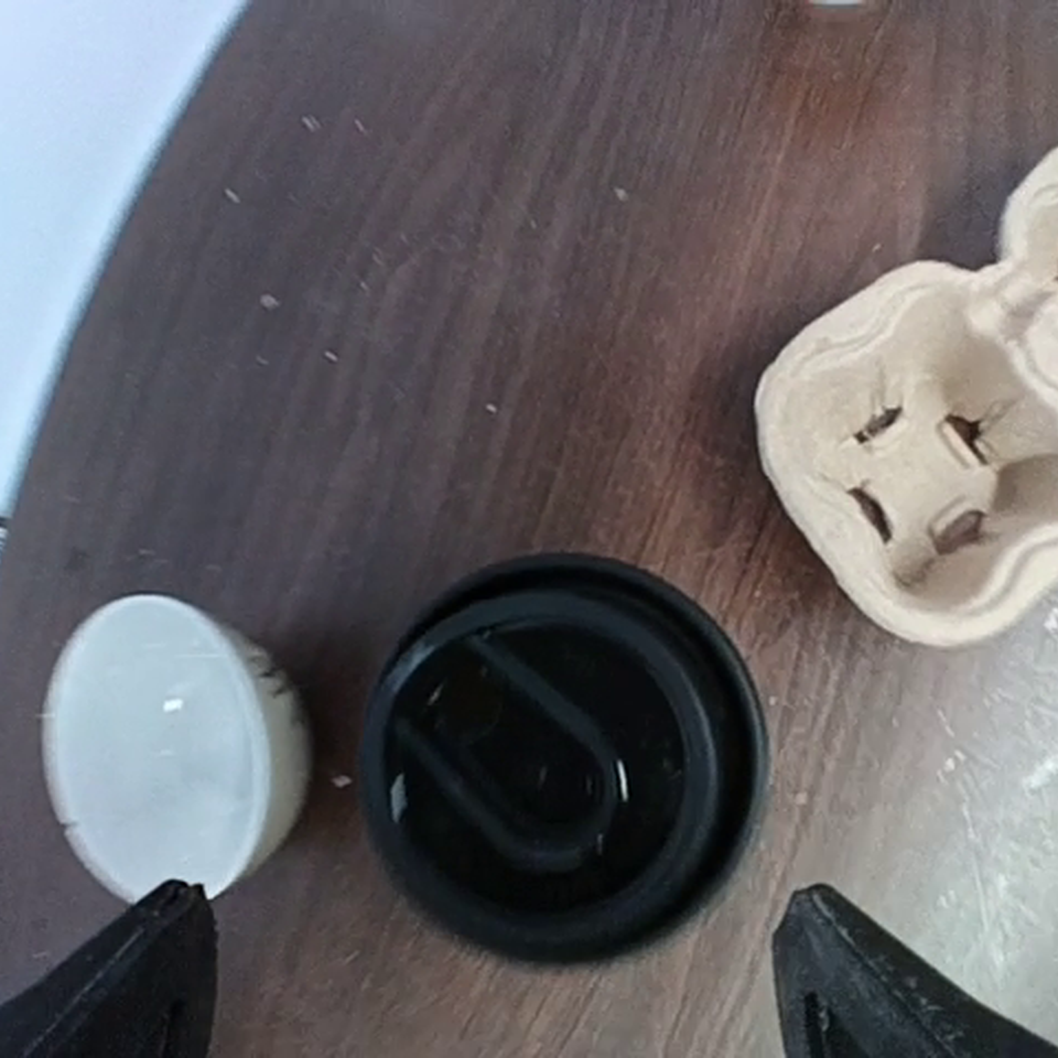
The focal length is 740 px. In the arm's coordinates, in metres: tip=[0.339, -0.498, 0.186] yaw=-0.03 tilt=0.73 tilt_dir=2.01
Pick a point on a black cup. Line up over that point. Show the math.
Black cup: at (565, 743)
Going straight down, the gripper lands at: (581, 873)
Gap right in the picture ≈ -0.004 m
Gap up in the picture ≈ 0.025 m
Picture right, in the arm's axes = (cos(yaw), sin(yaw)) = (cos(-0.03), sin(-0.03)) = (1.000, -0.030)
Picture up, in the arm's axes = (-sin(yaw), cos(yaw)) = (0.030, 1.000)
Move = gap right × picture right + gap up × picture up = -0.004 × (1.000, -0.030) + 0.025 × (0.030, 1.000) = (-0.003, 0.025) m
Target = tip + move = (0.339, -0.498) + (-0.003, 0.025) = (0.336, -0.473) m
Distance to move = √((-0.003)² + 0.025²) = 0.025 m
Lined up before the move (within 0.02 m)? 0.025 ≥ 0.02, so no
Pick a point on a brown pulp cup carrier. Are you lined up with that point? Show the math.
Brown pulp cup carrier: at (951, 419)
Going straight down, the gripper lands at: (581, 873)
Gap right in the picture ≈ 0.107 m
Gap up in the picture ≈ 0.124 m
Picture right, in the arm's axes = (cos(yaw), sin(yaw)) = (cos(-0.03), sin(-0.03)) = (1.000, -0.030)
Picture up, in the arm's axes = (-sin(yaw), cos(yaw)) = (0.030, 1.000)
Move = gap right × picture right + gap up × picture up = 0.107 × (1.000, -0.030) + 0.124 × (0.030, 1.000) = (0.111, 0.121) m
Target = tip + move = (0.339, -0.498) + (0.111, 0.121) = (0.450, -0.377) m
Distance to move = √(0.111² + 0.121²) = 0.164 m
Lined up (within 0.02 m)? 0.164 ≥ 0.02, so no
